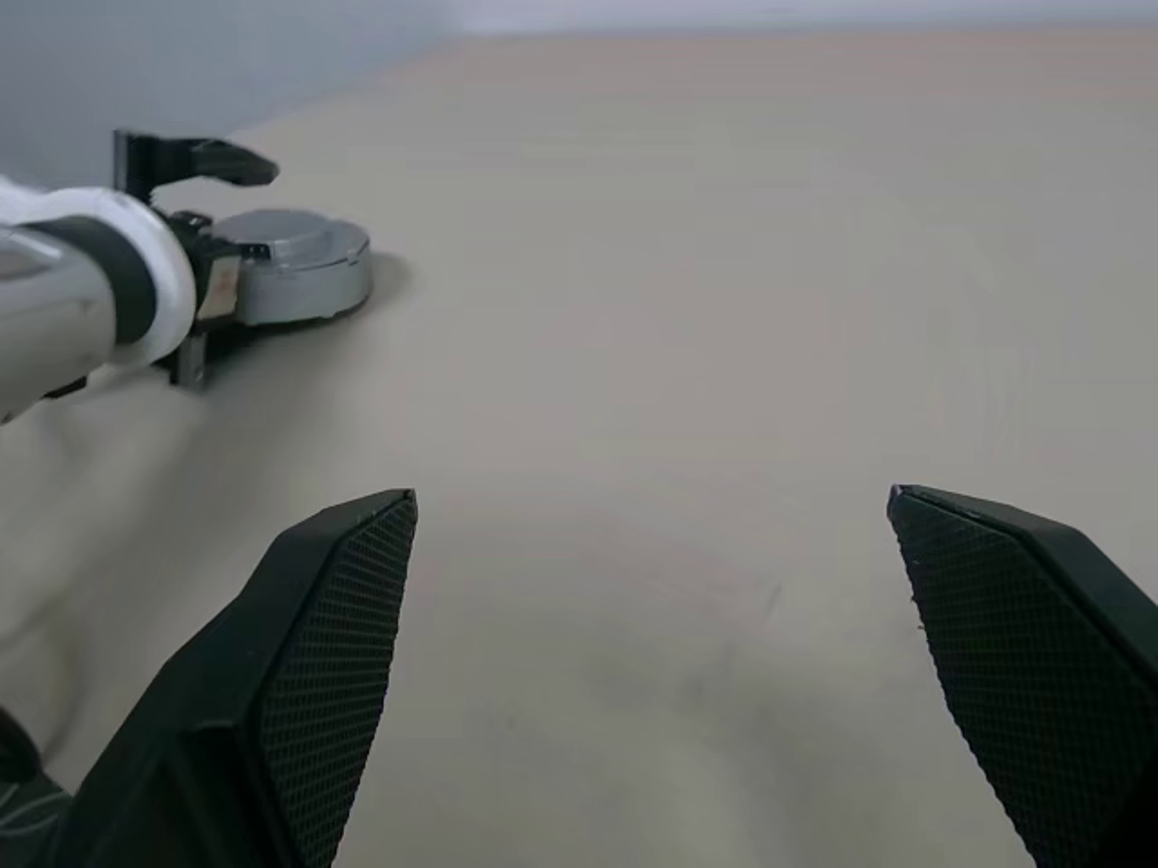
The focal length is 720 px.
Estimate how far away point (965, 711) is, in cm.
8.3
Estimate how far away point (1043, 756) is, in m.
0.07
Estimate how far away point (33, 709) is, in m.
0.21
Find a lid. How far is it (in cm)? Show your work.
Location: (297, 252)
Edge pixels: (240, 270), (371, 255)
Apparent size = sqrt((371 - 240)^2 + (270 - 255)^2) = 132 px
Real size: about 5.9 cm
Distance from the camera = focal length * real size / apparent size = 720 * 5.9 / 132 = 32.2 cm
